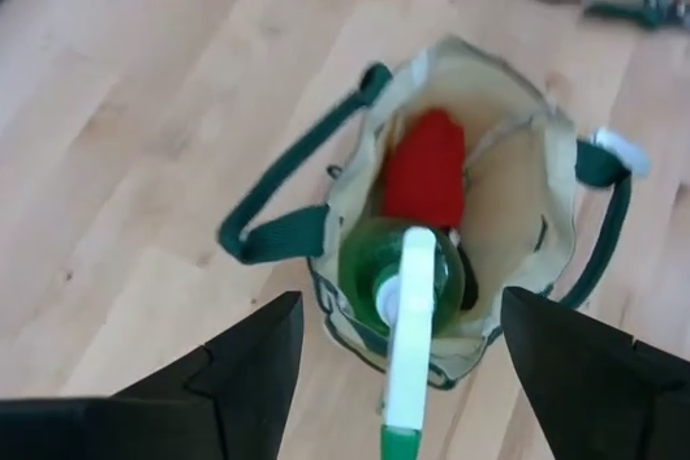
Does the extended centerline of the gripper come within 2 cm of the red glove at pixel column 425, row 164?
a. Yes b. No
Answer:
b
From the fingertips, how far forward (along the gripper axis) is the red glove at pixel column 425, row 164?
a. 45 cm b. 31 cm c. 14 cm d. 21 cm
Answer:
d
